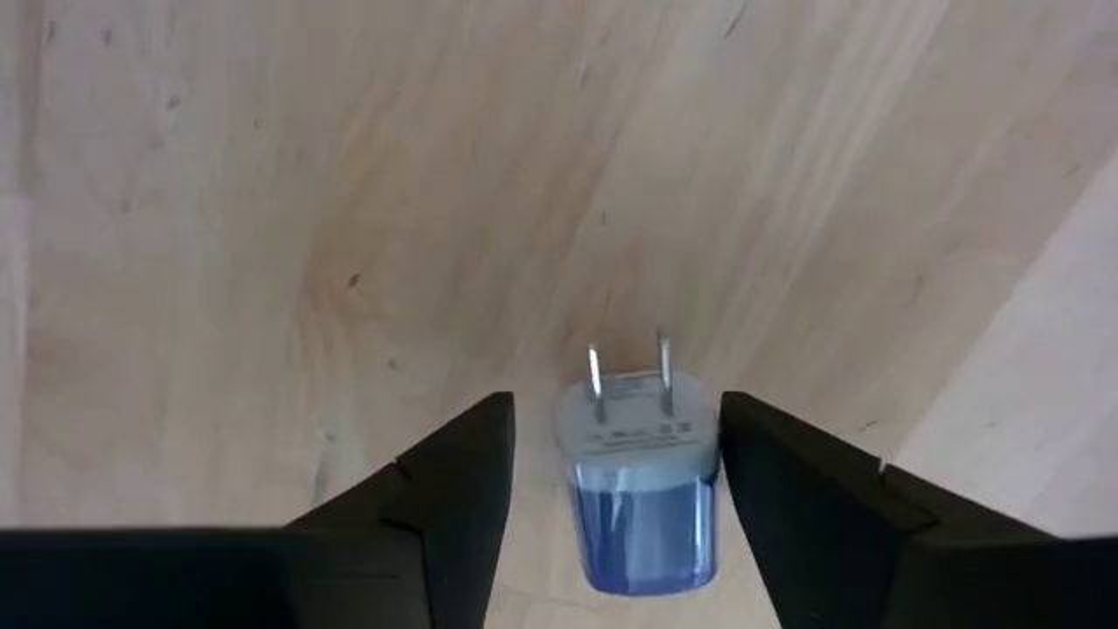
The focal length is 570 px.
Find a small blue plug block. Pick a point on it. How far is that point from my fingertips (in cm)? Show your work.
Where the fingertips would meet: at (616, 417), depth ≈ 10.9 cm
Small blue plug block: at (643, 481), depth ≈ 9.9 cm
Ahead = object depth - fingertip depth = 9.9 - 10.9 = -1.0 cm
Right of the fingertips ≈ 0.4 cm
Down from the fingertips ≈ 0.9 cm
Straight-line distance = √(ahead² + right² + down²) = √((-1.0)² + 0.4² + 0.9²) = 1.4 cm
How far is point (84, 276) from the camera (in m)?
0.107
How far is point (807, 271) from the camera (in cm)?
12.0
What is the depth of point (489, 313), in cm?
11.8
